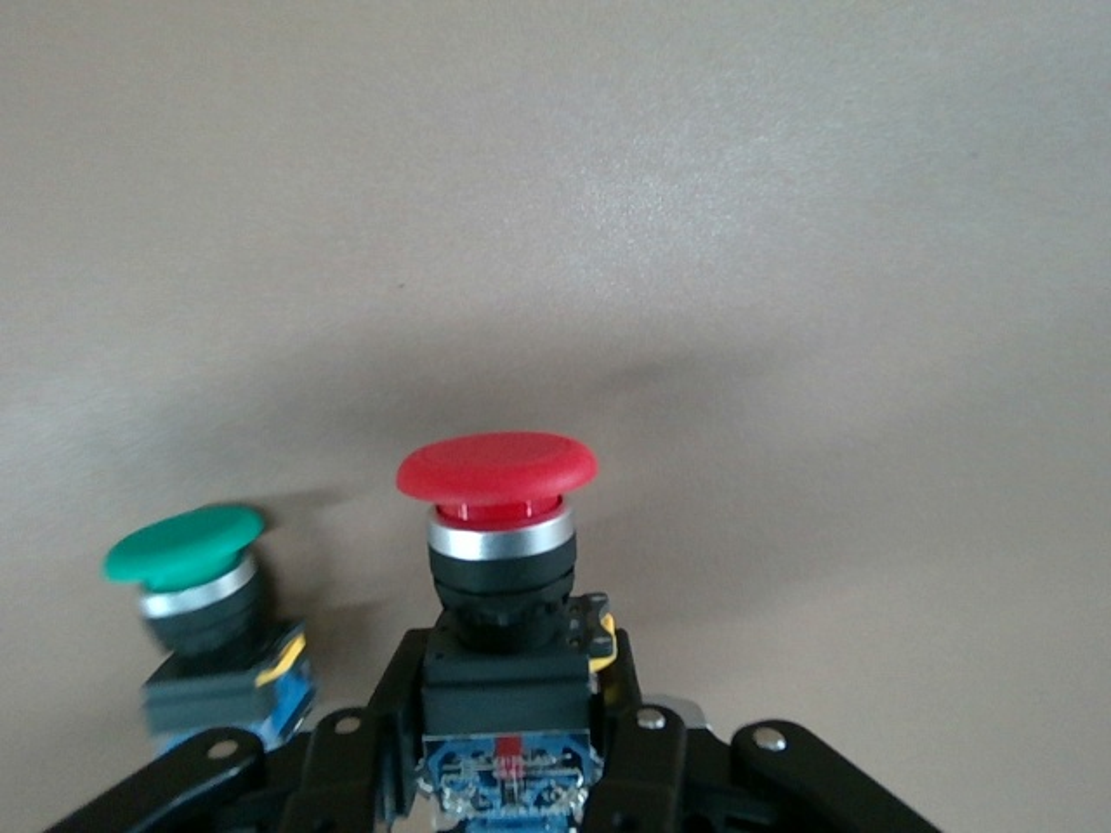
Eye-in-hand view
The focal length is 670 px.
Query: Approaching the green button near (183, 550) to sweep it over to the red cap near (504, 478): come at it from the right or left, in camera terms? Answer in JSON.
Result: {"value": "left"}
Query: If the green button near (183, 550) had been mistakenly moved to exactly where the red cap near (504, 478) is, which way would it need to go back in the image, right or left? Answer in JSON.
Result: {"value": "left"}
